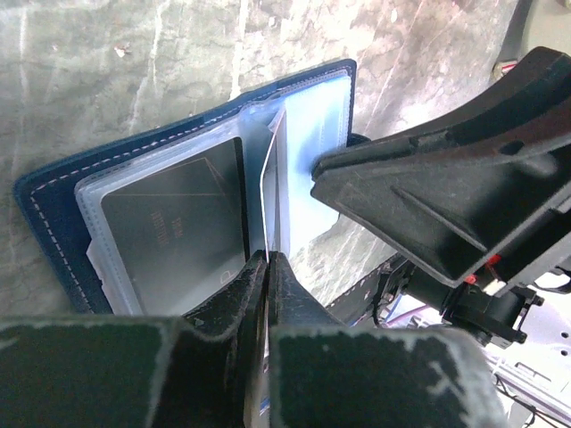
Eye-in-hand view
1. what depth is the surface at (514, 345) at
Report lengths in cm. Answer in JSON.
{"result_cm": 39.3}
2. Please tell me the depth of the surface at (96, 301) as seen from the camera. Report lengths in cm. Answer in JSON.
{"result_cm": 11.1}
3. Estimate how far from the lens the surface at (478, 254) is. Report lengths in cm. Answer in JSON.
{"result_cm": 15.3}
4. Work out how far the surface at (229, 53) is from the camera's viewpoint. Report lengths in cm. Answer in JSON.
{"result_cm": 12.2}
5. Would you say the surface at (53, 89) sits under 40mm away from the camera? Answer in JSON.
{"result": false}
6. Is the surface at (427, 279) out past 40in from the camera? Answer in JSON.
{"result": false}
